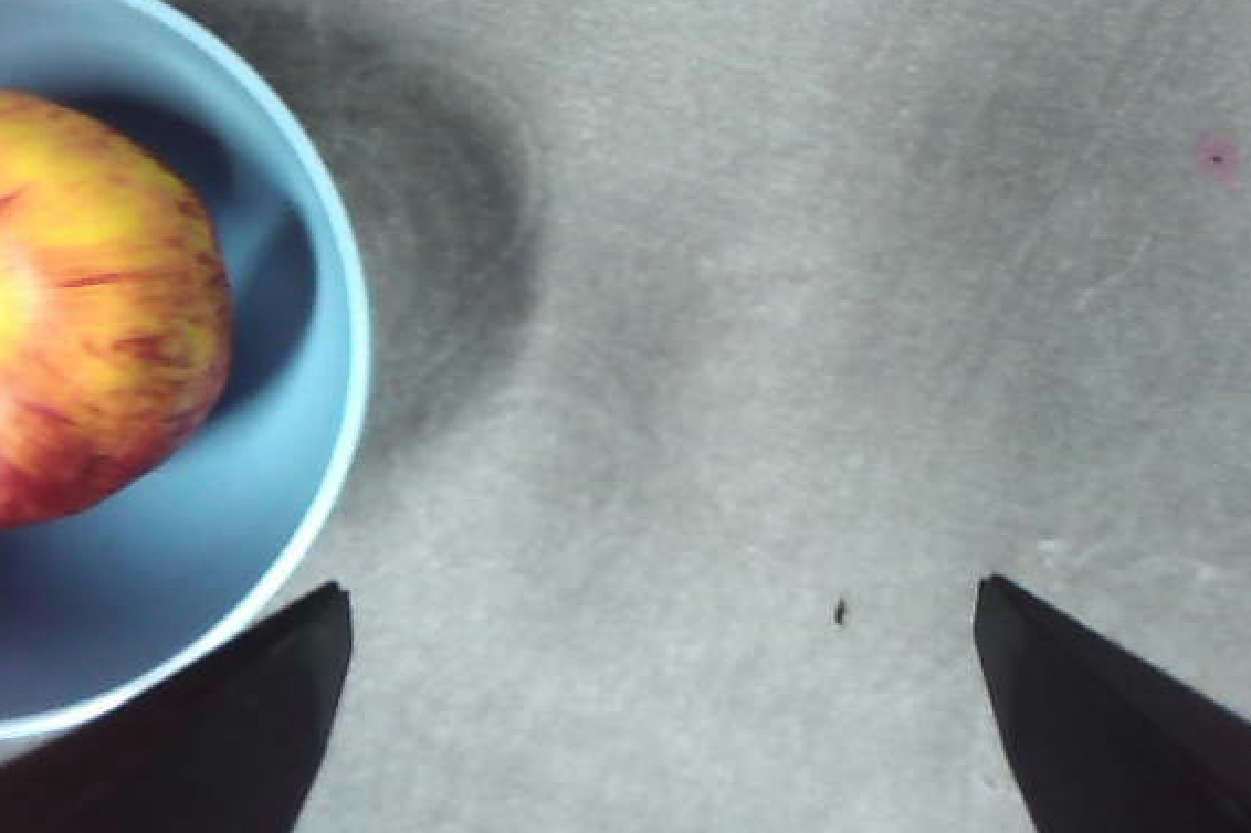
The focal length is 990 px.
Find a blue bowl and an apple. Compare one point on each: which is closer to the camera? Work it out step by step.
Blue bowl: at (69, 613), depth ≈ 17.6 cm
Apple: at (85, 286), depth ≈ 14.5 cm
Compare the depths: 14.5 < 17.6
Closer to the camera: apple
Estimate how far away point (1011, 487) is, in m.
0.221
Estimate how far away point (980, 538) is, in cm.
22.0
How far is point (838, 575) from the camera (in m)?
0.217
